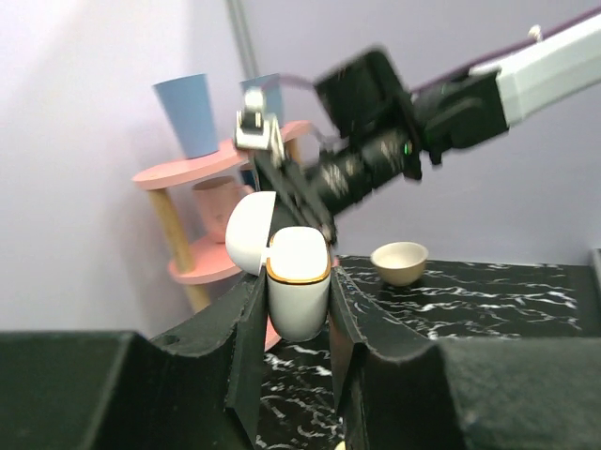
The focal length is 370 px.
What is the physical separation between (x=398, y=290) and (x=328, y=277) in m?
0.687

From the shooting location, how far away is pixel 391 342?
0.074 metres

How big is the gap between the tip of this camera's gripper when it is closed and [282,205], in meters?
0.161

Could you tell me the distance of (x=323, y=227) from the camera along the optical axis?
0.310 m

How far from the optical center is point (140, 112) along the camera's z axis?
2.268 ft

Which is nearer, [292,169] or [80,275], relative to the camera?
[292,169]

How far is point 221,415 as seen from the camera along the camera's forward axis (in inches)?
2.46

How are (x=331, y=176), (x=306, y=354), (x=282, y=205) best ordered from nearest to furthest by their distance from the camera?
1. (x=282, y=205)
2. (x=331, y=176)
3. (x=306, y=354)

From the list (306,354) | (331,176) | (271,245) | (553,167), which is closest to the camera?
(271,245)

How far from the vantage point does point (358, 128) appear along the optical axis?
32.8 cm

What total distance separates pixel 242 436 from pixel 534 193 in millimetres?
848

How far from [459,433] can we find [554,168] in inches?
33.74

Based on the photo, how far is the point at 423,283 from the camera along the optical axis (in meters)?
0.774

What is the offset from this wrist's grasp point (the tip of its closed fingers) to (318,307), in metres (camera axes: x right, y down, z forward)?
(0.008, 0.007, -0.027)

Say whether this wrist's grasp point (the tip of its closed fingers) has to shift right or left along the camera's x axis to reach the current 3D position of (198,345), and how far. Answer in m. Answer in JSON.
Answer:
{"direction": "left", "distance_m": 0.018}

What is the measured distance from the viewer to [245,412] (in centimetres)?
8.3

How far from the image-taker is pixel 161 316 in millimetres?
745

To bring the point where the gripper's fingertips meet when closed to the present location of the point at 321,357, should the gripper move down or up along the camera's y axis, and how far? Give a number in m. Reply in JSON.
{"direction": "down", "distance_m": 0.205}

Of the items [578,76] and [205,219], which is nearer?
[578,76]

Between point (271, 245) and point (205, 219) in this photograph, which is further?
point (205, 219)

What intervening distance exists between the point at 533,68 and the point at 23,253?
0.669 metres

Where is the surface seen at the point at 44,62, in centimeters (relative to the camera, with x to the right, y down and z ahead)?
(-39.1, -25.3, 55.1)

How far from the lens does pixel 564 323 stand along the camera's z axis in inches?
23.07

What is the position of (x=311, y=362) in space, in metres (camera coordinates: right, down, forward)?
(0.016, 0.231, 0.631)

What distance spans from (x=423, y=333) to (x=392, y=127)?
1.411 feet

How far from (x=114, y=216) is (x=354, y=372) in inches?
26.72

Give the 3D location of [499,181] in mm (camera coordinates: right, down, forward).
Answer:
(422, -101, 777)
